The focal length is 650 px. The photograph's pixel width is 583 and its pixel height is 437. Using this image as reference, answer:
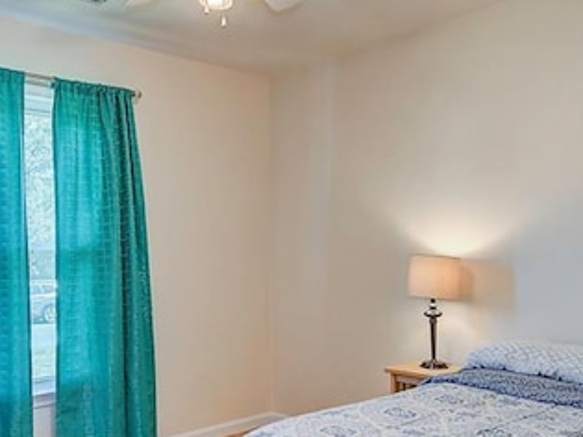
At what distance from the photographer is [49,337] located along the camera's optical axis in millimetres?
3423

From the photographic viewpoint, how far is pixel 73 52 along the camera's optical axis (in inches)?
140

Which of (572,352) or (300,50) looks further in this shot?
(300,50)

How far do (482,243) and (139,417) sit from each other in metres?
2.13

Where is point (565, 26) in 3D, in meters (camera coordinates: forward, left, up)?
(3.40, -1.31, 0.92)

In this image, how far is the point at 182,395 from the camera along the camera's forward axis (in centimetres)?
404

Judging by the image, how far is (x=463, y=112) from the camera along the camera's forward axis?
12.4 ft

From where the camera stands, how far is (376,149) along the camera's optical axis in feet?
13.6

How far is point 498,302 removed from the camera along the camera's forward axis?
11.6ft

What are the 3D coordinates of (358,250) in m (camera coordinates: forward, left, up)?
(4.20, -0.41, -0.21)

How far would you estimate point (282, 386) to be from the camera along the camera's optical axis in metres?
4.58

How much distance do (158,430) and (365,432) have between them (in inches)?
87.4

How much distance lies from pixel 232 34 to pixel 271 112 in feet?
3.30

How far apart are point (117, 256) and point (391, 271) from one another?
5.39 ft

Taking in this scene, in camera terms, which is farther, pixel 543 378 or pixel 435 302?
pixel 435 302

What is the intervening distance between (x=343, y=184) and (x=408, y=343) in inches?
43.1

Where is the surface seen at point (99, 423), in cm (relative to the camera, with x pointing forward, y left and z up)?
(344, 107, -113)

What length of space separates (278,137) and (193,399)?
1.91 metres

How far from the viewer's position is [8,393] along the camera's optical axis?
121 inches

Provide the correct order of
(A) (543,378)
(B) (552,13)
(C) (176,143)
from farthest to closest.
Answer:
1. (C) (176,143)
2. (B) (552,13)
3. (A) (543,378)

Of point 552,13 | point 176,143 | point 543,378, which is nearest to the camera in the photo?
point 543,378

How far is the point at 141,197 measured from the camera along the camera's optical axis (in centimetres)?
372

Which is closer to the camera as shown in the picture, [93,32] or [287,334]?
[93,32]
